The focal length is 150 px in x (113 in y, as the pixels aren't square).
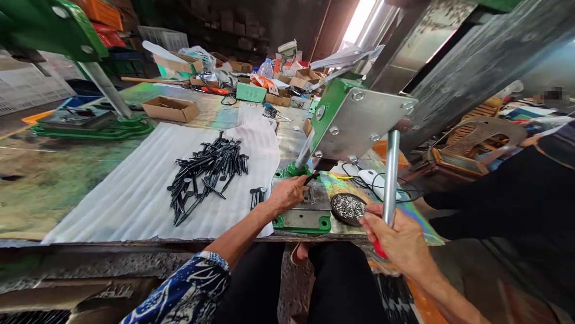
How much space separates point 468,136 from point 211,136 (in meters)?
1.874

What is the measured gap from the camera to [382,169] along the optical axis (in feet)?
2.178

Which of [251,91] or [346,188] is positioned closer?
[346,188]

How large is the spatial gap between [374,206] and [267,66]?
1244mm

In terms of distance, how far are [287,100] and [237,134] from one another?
0.563 meters

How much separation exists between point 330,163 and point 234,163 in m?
0.331

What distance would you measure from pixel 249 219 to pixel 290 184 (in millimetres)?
109

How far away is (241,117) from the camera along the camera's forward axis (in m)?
0.568

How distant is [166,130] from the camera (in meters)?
0.524

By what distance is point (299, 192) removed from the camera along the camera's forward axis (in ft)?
1.030

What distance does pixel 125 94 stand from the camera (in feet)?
2.342

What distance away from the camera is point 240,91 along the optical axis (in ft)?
2.779

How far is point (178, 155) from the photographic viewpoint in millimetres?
473

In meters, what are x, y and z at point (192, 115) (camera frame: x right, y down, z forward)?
(-0.399, -0.258, 0.637)

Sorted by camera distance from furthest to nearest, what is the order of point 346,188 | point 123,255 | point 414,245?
1. point 123,255
2. point 346,188
3. point 414,245

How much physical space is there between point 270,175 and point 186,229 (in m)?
0.251

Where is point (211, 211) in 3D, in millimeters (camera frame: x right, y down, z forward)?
(-180, 154, 373)

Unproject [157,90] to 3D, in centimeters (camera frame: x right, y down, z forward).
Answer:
(-68.1, -49.6, 79.2)

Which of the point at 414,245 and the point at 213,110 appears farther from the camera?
the point at 213,110

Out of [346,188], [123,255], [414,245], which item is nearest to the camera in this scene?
[414,245]

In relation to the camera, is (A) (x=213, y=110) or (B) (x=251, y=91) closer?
(A) (x=213, y=110)

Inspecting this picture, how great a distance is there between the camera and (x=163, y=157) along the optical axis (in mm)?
455

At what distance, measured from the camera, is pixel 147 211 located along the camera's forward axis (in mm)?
342
